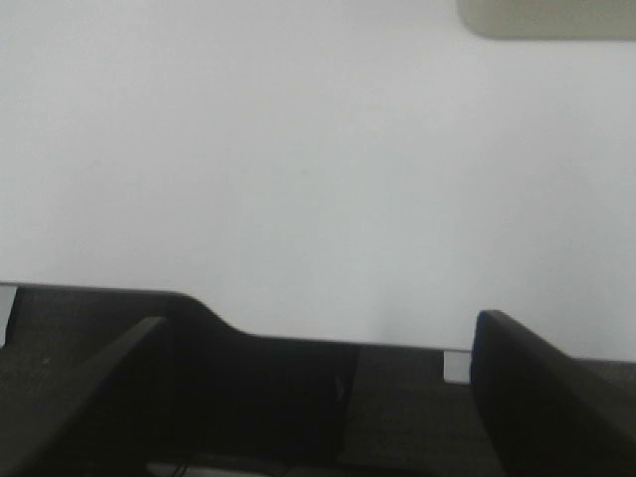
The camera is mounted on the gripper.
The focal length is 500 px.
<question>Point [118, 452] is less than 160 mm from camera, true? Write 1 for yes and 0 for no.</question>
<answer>1</answer>
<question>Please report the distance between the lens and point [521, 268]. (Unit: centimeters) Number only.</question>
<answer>33.5</answer>
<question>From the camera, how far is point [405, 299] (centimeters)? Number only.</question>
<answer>33.2</answer>
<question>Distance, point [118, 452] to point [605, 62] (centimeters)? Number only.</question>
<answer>41.5</answer>
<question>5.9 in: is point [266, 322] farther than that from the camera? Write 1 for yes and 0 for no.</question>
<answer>1</answer>
